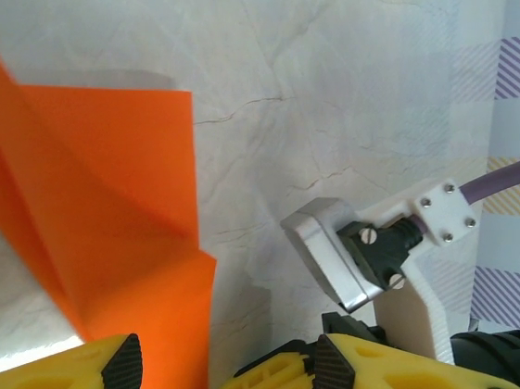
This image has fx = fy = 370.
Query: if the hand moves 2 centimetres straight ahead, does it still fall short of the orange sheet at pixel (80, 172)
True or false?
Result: True
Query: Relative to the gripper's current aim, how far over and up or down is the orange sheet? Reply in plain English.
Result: Shift it 4.7 centimetres to the left and 3.4 centimetres up.
